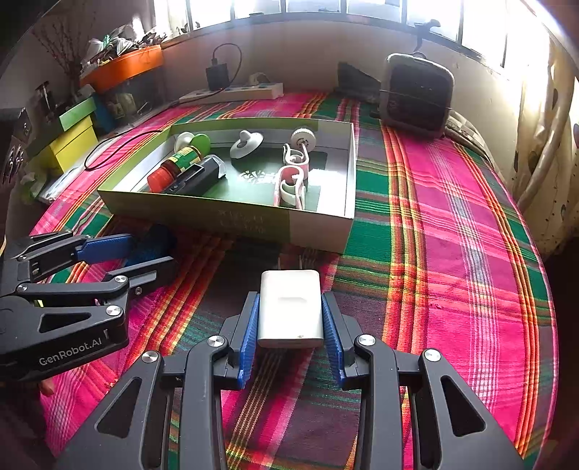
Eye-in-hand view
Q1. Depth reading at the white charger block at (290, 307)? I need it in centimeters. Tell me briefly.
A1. About 10.7 centimeters.

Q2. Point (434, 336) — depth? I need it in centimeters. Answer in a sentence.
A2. I'd estimate 10.7 centimeters.

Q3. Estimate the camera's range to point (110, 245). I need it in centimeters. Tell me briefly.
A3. 13.0 centimeters from the camera.

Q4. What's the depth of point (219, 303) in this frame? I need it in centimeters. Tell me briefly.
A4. 13.0 centimeters or so.

